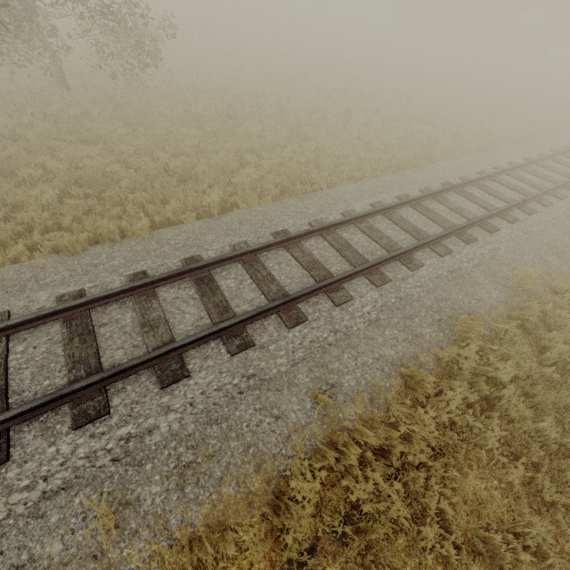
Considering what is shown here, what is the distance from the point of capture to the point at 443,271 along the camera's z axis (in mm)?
6504

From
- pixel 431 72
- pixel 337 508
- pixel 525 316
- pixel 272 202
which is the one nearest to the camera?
pixel 337 508

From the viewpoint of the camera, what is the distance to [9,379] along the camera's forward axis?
3979mm

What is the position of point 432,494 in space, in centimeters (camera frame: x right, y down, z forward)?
(192, 273, 371)

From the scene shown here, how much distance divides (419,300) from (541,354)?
2821 mm

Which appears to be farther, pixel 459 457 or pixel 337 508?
pixel 459 457

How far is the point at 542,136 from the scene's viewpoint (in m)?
15.0

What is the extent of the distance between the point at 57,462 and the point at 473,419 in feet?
18.8

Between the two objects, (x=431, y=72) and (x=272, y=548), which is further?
(x=431, y=72)

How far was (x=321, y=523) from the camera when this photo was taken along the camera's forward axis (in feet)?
12.4

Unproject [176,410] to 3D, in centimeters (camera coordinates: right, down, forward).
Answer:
(-150, 174, 396)

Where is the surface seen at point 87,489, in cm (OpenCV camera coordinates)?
(-233, 241, 336)

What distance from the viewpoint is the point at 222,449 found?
377cm

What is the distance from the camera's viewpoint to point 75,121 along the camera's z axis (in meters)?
10.3

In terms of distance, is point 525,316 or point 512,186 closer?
point 525,316

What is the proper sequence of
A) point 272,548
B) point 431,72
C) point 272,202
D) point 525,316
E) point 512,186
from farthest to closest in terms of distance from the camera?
point 431,72
point 512,186
point 272,202
point 525,316
point 272,548

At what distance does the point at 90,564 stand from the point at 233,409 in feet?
6.75

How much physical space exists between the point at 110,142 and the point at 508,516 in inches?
537

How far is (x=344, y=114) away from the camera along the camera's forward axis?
14.7 meters

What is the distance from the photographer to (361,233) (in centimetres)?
714

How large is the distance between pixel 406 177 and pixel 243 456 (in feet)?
32.4

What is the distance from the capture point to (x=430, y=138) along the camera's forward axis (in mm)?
13516
